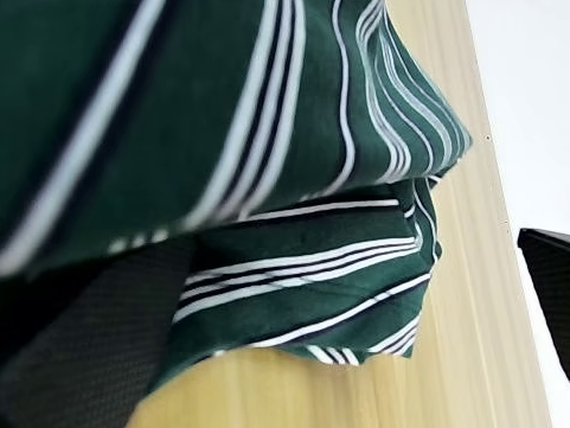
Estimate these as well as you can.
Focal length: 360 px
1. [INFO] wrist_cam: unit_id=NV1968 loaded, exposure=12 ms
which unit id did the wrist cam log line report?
The log line reported unit id NV1968.
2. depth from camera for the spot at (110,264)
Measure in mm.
Looks like 73 mm.
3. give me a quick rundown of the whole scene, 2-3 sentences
A dark green fabric with white and navy stripes is bunched up over a light wood-grain surface. Dark gripper parts show at the lower left and the right edge. The area beyond the surface on the right is plain white.
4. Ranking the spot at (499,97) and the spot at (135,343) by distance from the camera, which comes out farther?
The spot at (499,97), by depth.
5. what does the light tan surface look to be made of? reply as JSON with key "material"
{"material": "wood"}
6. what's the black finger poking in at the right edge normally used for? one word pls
Gripping
